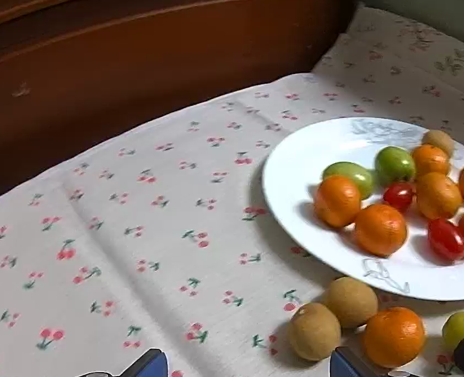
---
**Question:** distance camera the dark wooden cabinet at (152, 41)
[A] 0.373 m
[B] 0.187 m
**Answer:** A

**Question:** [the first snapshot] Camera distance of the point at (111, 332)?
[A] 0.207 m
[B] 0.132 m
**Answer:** A

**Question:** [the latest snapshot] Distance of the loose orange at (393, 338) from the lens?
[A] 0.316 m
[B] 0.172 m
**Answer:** B

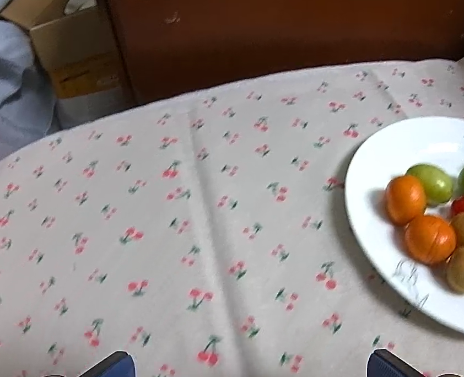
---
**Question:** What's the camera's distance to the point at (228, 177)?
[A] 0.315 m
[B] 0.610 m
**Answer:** A

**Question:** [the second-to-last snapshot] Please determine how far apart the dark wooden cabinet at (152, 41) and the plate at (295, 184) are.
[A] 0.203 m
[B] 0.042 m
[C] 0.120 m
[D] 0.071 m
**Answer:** A

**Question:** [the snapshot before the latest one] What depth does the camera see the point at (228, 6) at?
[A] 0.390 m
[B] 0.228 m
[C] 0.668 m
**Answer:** A

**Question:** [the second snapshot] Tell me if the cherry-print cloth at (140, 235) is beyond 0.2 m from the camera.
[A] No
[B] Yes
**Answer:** B

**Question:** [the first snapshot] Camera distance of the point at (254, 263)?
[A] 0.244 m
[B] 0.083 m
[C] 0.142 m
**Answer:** A

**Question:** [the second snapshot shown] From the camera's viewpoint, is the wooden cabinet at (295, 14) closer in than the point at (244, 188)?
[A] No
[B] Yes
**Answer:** A

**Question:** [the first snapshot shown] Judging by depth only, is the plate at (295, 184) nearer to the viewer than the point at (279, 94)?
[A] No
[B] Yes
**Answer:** B

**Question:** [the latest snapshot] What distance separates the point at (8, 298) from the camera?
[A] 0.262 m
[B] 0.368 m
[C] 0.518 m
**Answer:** A

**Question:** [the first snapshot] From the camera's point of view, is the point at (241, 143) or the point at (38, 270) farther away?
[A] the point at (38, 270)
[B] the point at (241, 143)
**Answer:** B

